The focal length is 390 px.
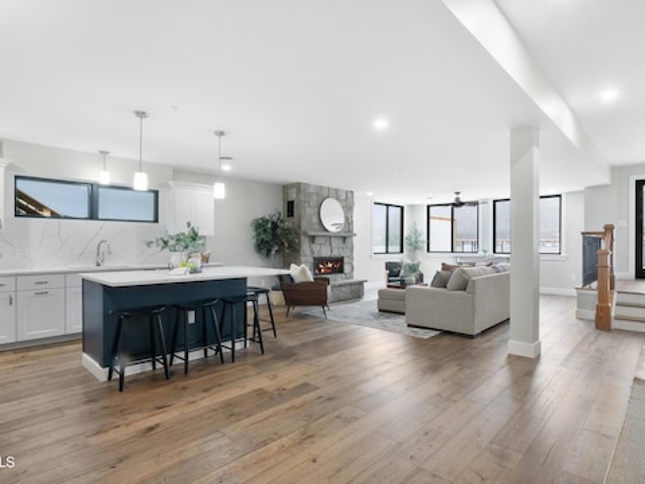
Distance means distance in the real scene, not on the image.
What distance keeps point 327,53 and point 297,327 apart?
389cm

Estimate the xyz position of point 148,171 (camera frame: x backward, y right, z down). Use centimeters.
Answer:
(-616, -274, -111)

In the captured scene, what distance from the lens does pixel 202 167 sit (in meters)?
6.60

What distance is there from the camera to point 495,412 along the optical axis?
281cm

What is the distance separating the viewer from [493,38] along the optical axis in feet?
8.16

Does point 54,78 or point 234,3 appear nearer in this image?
point 234,3

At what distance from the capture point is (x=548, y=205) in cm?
936

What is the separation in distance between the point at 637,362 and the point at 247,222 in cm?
630

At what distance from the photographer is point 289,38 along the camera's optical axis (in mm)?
2506

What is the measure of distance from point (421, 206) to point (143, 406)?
33.2ft

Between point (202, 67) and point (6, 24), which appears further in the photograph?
point (202, 67)

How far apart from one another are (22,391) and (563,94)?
568cm

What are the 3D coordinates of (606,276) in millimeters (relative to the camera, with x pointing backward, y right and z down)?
(-5463, 4063, 491)

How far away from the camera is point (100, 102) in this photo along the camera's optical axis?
3.64 m

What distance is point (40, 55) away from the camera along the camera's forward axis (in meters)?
2.77

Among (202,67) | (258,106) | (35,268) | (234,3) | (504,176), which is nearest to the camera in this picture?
(234,3)

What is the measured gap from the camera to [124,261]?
19.2 feet

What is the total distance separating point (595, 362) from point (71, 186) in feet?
22.7

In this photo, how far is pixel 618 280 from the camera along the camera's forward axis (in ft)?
23.3

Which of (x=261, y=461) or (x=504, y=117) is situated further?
(x=504, y=117)

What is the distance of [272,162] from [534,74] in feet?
12.6

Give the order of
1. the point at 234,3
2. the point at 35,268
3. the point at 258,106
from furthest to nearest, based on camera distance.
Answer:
the point at 35,268 > the point at 258,106 > the point at 234,3

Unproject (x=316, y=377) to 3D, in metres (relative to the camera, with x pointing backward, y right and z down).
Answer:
(-3.55, -0.05, 1.24)
